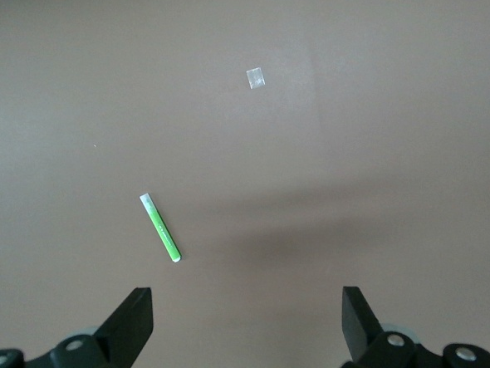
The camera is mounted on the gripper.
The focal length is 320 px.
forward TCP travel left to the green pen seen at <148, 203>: 39 cm.
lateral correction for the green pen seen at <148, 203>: Left.
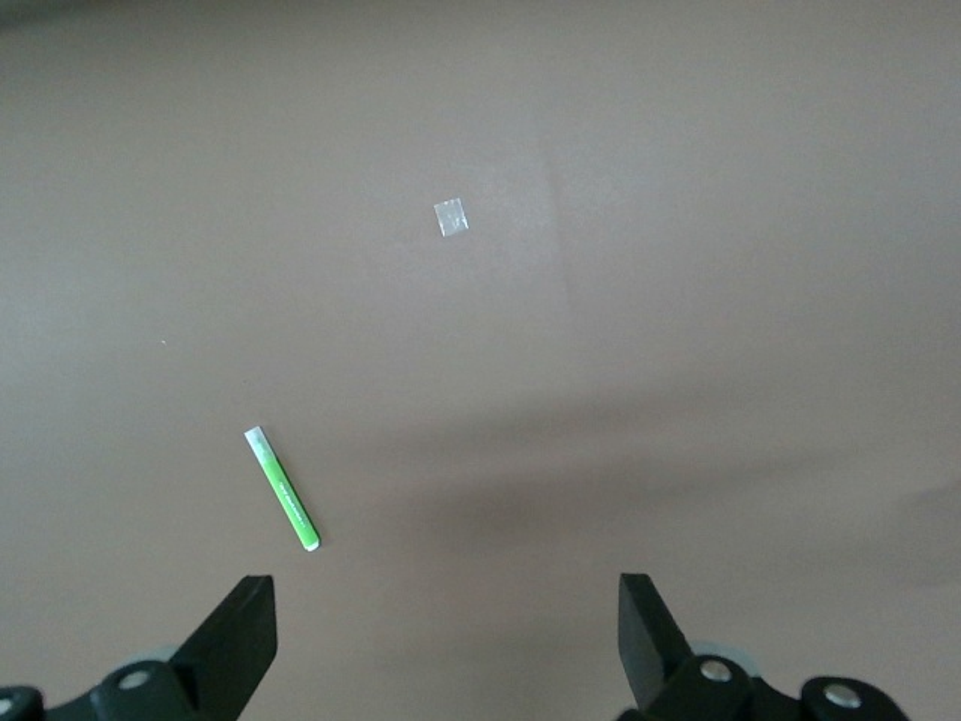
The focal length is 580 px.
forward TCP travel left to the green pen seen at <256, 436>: 39 cm.
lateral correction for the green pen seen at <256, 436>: Left.
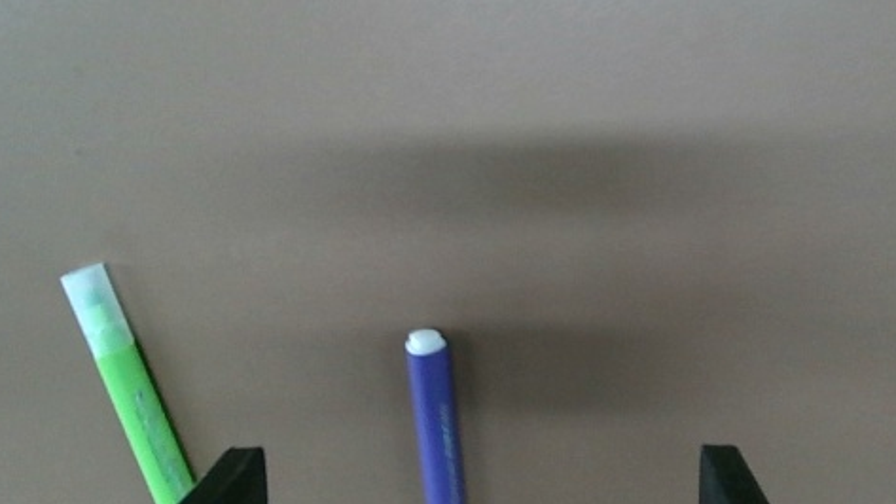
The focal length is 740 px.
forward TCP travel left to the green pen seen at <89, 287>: 13 cm.
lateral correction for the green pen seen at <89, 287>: Left.
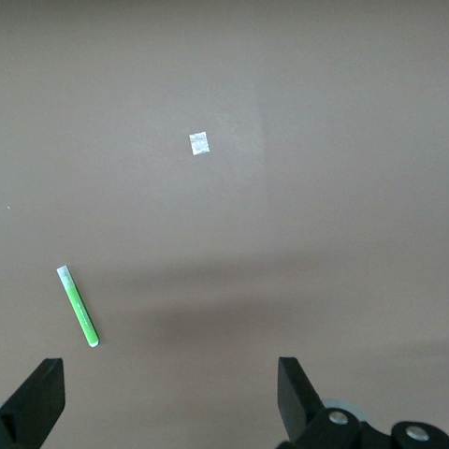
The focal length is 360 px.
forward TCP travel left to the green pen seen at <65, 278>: 38 cm.
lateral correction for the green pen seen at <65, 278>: Left.
